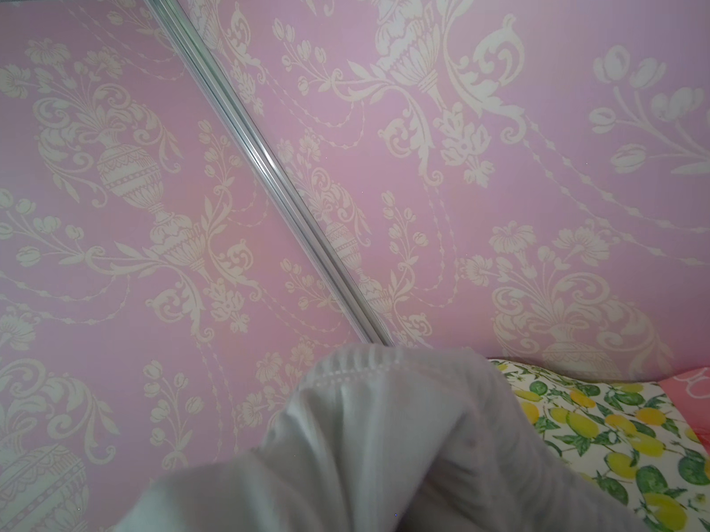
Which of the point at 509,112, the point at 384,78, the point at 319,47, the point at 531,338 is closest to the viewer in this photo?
the point at 509,112

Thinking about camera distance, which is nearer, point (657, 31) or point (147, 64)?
point (657, 31)

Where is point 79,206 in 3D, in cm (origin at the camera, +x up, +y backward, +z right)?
(7.8, -38.4, -38.6)

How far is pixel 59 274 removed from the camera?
1.175 feet

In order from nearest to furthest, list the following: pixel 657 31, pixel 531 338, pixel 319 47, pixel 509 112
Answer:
1. pixel 657 31
2. pixel 509 112
3. pixel 319 47
4. pixel 531 338

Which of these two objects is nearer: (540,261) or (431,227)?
(540,261)

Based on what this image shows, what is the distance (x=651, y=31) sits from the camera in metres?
0.24

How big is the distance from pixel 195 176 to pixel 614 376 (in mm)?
656

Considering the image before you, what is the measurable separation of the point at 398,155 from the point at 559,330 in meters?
0.30

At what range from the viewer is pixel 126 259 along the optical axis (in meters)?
0.41

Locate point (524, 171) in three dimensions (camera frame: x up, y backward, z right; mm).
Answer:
(95, -334, 179)

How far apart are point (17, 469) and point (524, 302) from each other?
631mm

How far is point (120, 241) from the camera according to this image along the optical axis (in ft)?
1.33

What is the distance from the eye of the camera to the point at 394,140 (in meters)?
0.40

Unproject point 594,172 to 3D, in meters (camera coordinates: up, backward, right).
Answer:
(0.084, -0.301, 0.224)

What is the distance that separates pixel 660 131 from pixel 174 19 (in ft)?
2.25

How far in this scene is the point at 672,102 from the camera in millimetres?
251

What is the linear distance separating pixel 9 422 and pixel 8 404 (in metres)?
0.02

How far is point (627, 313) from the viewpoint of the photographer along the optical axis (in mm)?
351

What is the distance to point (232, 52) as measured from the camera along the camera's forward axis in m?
0.49

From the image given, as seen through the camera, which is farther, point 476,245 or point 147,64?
point 147,64

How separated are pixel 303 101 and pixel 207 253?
0.906ft

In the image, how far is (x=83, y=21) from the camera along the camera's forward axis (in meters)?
0.43
